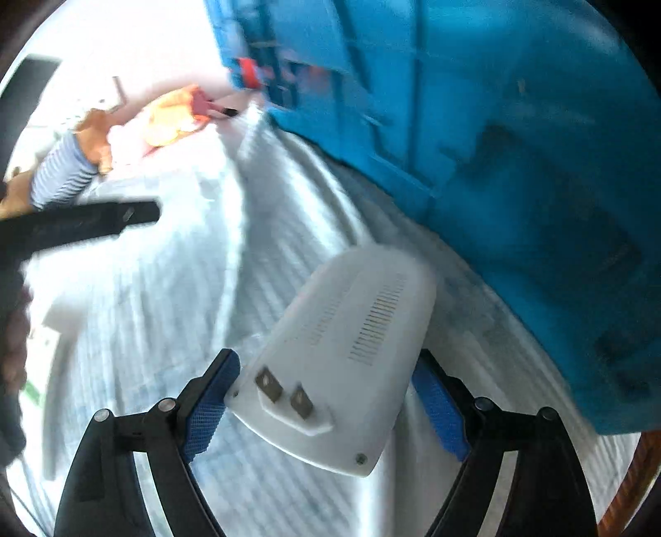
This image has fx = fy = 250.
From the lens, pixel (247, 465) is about 9.4 cm away.
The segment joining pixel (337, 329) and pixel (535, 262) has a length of 9.9 cm.
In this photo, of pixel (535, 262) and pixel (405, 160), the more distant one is pixel (405, 160).
